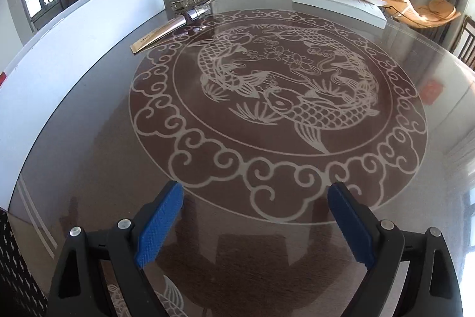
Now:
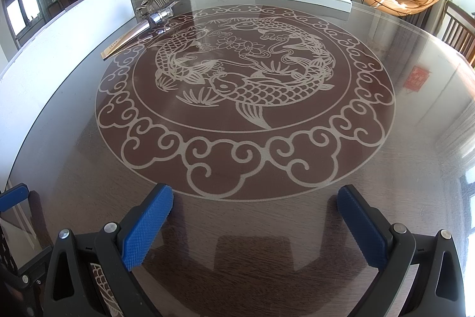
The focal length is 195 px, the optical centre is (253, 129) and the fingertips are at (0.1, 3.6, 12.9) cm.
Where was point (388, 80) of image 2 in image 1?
[422, 107]
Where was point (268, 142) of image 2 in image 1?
[327, 167]
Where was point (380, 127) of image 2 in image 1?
[416, 155]
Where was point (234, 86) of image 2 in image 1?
[290, 104]
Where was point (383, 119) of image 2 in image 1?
[418, 147]
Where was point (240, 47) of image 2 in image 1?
[289, 60]
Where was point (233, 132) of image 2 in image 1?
[294, 154]
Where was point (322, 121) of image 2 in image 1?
[371, 148]
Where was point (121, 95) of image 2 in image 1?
[161, 99]
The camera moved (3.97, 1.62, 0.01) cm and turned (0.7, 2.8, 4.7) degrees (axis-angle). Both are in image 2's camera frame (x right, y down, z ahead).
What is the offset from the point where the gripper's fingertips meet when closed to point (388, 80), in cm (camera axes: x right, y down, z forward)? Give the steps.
Same point in image 1: (422, 107)
Lens distortion: large, but it has little effect on this depth
Without the rotation = (422, 107) rotated by (-0.7, -2.8, -4.7) degrees = (404, 97)
Parallax in y = 97 − 80 = 17 px
Pixels from centre = 97 − 129 = -32 px
Depth = (focal length × move down − pixels from centre × move ahead) ÷ parallax = (195 × 1.62 − (-32) × 0.01) ÷ 17 = (315.9 − (-0.32)) ÷ 17 = 316.22 ÷ 17 = 18.6 cm
Right of the camera ≈ 16.1 cm
Down from the camera ≈ -5.8 cm
Offset = (right, down, depth) − fingertips = (16.1, -5.8, 18.6) − (0.1, 3.6, 12.9) = (16.0, -9.4, 5.7) cm
Would closing now pinch that exact spot? no
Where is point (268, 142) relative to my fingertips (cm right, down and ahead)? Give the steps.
Same point in image 1: (327, 167)
Lens distortion: too large to triangulate
Depth by eye ≈ 13.7 cm
Right of the camera = (x − centre x) × depth ÷ focal length = (268 − 253) × 13.7 ÷ 195 = 1.1 cm
Down from the camera = (y − centre y) × depth ÷ focal length = (142 − 129) × 13.7 ÷ 195 = 0.9 cm
Offset = (right, down, depth) − fingertips = (1.1, 0.9, 13.7) − (0.1, 3.6, 12.9) = (1.0, -2.7, 0.8) cm
Would closing now pinch that exact spot? no
